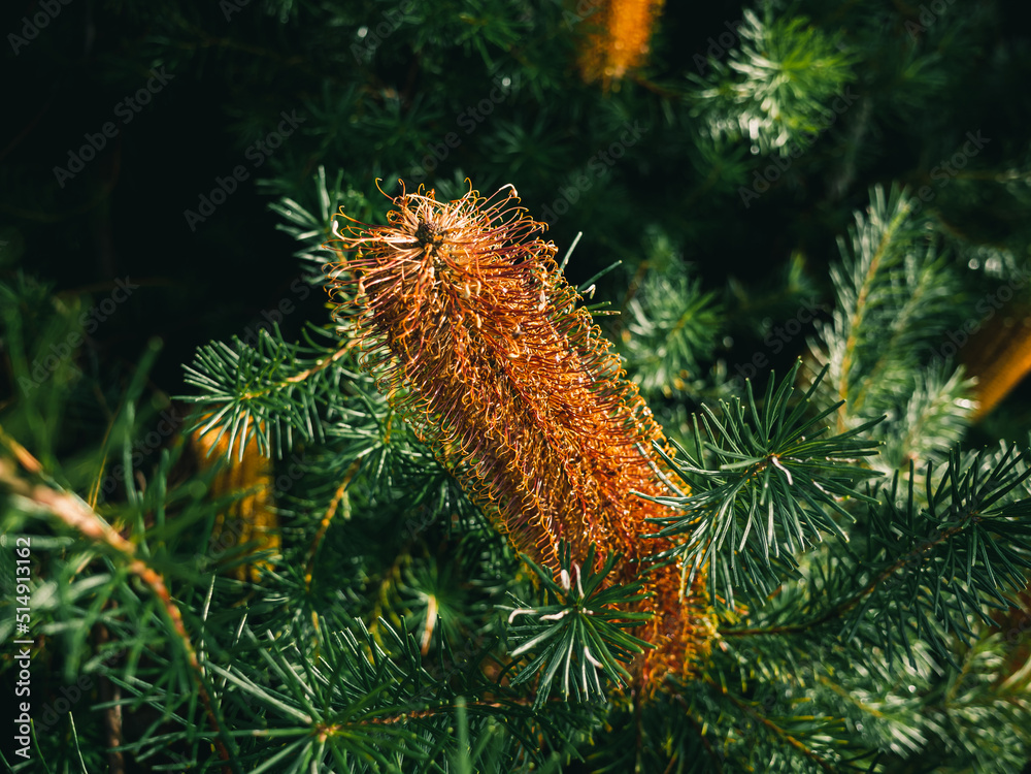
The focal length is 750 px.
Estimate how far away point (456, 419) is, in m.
0.196
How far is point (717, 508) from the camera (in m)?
0.190
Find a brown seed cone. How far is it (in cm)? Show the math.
Position in the image: (516, 393)
Edge pixels: (392, 212), (697, 649)
Size in the image = sqrt((697 - 392)^2 + (649 - 212)^2) = 533 px
Physical size ≈ 14.0 cm
Depth = focal length * physical size / size in the image = 750 * 14.0 / 533 = 19.7 cm
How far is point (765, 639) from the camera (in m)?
0.249
